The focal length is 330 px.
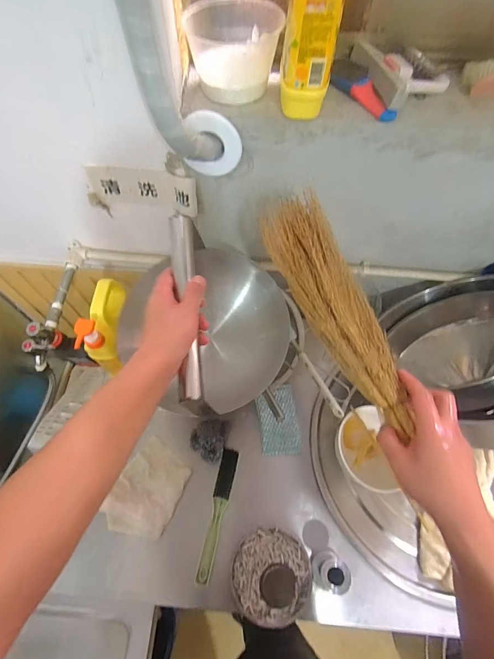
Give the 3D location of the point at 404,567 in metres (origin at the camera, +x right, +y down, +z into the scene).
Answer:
(0.289, 0.438, 0.616)

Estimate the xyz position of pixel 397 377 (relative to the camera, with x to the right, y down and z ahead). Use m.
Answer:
(0.198, 0.063, 0.439)

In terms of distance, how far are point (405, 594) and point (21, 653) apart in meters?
0.96

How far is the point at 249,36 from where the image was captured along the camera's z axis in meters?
0.50

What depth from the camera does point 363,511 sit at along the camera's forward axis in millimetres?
656

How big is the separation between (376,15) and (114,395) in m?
0.65

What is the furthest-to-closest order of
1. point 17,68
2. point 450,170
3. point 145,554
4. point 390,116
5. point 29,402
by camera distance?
point 29,402 → point 17,68 → point 145,554 → point 450,170 → point 390,116

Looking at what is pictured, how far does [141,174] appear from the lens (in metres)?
0.59

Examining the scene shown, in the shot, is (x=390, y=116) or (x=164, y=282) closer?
(x=164, y=282)

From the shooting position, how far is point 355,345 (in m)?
0.46

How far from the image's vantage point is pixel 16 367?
3.689ft

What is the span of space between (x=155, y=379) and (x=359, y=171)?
481 millimetres

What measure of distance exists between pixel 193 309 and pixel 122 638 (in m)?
0.65

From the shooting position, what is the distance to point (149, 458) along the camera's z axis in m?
0.68

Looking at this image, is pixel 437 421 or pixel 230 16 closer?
pixel 437 421

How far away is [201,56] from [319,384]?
57.5 cm

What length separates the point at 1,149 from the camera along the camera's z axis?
765mm

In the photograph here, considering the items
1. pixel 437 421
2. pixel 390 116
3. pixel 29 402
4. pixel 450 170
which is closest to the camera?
pixel 437 421

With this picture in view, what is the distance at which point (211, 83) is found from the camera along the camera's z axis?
474 millimetres

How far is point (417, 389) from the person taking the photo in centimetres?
41.2

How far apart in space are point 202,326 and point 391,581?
0.57 m

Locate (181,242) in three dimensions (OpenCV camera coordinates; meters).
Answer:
(-0.089, -0.119, 0.448)

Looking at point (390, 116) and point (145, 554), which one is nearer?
point (390, 116)
